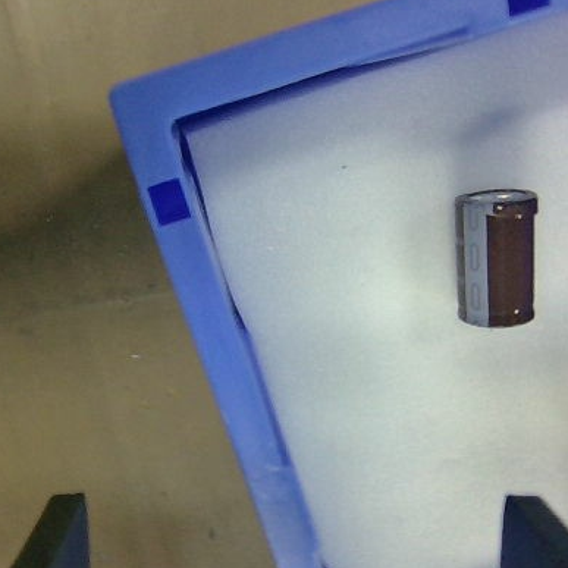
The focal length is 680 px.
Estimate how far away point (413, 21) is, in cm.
15.7
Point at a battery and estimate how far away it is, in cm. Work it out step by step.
Location: (492, 217)
Endpoints: (496, 190), (496, 326)
Apparent span = 326 - 190 = 136 px
Physical span ≈ 5.5 cm
Depth = focal length × physical span / apparent span = 680 × 5.5 / 136 = 27.5 cm
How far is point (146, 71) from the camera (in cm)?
28.1
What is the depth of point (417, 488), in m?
0.32
